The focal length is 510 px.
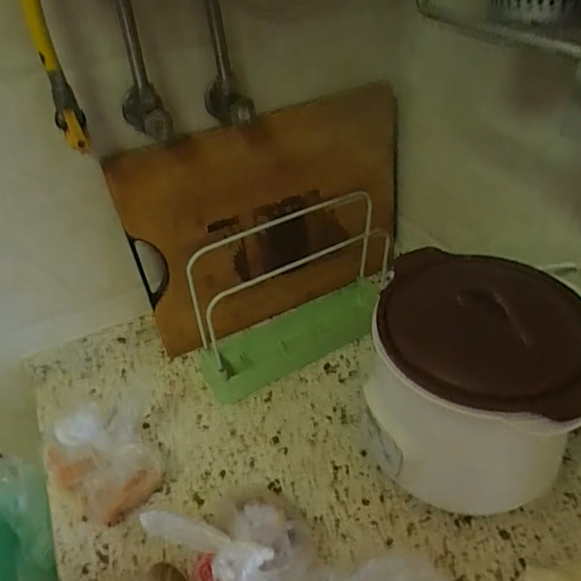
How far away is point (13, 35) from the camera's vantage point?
0.472m

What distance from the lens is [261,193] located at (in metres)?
0.690

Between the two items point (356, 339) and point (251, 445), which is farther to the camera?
point (356, 339)

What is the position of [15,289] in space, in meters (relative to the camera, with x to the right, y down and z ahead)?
(-0.334, -0.001, 0.624)

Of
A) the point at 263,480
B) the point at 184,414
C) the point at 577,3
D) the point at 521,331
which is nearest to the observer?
the point at 577,3

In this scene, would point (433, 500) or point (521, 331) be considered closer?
point (521, 331)

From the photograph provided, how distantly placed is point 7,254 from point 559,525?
67.2cm

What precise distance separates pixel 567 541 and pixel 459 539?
10.6 cm

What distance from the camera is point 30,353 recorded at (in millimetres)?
687

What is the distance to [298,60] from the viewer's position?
2.530 ft

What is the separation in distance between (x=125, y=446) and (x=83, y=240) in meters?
0.249

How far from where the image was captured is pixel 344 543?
0.528 m

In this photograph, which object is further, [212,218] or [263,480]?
[212,218]

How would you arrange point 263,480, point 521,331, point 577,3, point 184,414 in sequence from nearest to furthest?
point 577,3, point 521,331, point 263,480, point 184,414

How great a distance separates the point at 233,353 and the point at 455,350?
352mm

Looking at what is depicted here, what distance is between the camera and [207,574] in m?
0.443

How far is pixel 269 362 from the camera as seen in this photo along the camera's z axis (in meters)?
0.701

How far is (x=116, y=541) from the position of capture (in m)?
0.544

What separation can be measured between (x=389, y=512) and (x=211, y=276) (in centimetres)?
36.3

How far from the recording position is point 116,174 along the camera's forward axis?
579 millimetres

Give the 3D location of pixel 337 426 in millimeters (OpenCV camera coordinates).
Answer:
(59, 168, 634)

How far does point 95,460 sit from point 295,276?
36.5 cm

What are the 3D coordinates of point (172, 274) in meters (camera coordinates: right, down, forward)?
(-0.157, -0.022, 0.687)
